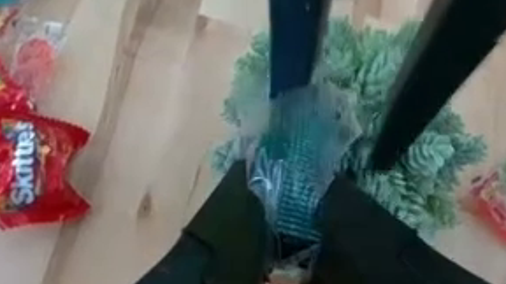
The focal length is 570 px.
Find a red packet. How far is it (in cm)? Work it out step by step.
Position in the image: (37, 142)
Edge pixels: (36, 114), (36, 223)
Size in pixels = 223 - 114 = 109 px
Actual size ≈ 6.9 cm
Distance from the camera = focal length × actual size / size in pixels = 570 × 6.9 / 109 = 36.1 cm
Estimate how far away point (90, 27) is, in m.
0.42
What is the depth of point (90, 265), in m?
0.36
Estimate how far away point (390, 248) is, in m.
0.07
